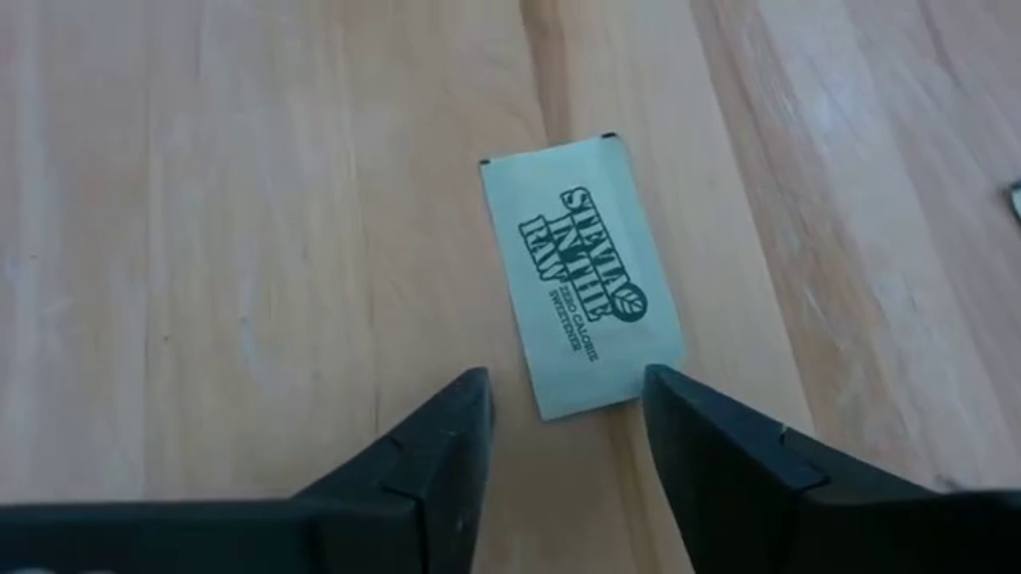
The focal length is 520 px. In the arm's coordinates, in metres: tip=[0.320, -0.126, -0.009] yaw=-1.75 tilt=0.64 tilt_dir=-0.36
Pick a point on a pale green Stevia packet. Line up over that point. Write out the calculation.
Pale green Stevia packet: at (581, 295)
Where the gripper would land: (562, 382)
Gap right in the image ≈ 0.005 m
Gap up in the image ≈ 0.019 m
Image right, in the arm's axes = (cos(yaw), sin(yaw)) = (cos(-1.75), sin(-1.75)) = (-0.178, -0.984)
Image up, in the arm's axes = (-sin(yaw), cos(yaw)) = (0.984, -0.178)
Move = gap right · image right + gap up · image up = 0.005 · (-0.178, -0.984) + 0.019 · (0.984, -0.178) = (0.018, -0.008) m
Goal = tip + move = (0.320, -0.126) + (0.018, -0.008) = (0.338, -0.134) m
Distance to move = √(0.018² + (-0.008)²) = 0.01970 m
Lined up already (within 0.02 m)? 0.01970 < 0.02, so yes
